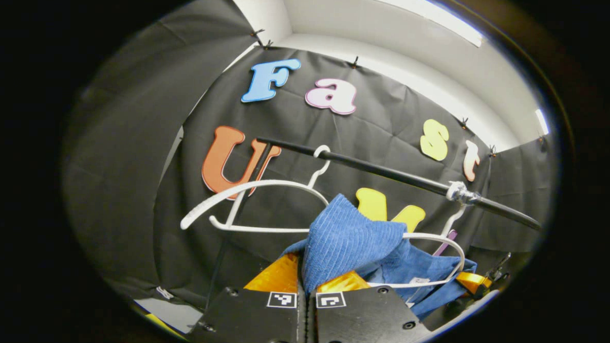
Q: The spot at <395, 152> is how far from the camera, in meters?
A: It's roughly 0.595 meters from the lens.
Q: The spot at <199, 98> from the spot at <185, 142>, distance, in meters?
A: It comes to 0.247 meters.
Q: Distance from camera: which is greater, the spot at <344, 289> or the spot at <293, 124>?
A: The spot at <293, 124> is further away.
Q: Find the real distance, not the image one, between the spot at <395, 152> and the spot at <215, 140>. In meters, please.
A: It comes to 0.763 meters.
Q: Under 0.4 meters from the camera, the spot at <215, 140>? (Y/N)
A: N
Q: Work out how far the spot at <185, 142> is from the camera's viewpoint. In meters, please.
A: That's 0.603 meters.
Q: What's the camera depth reading for the spot at <416, 127>, in meters?
A: I'd estimate 0.618 meters.
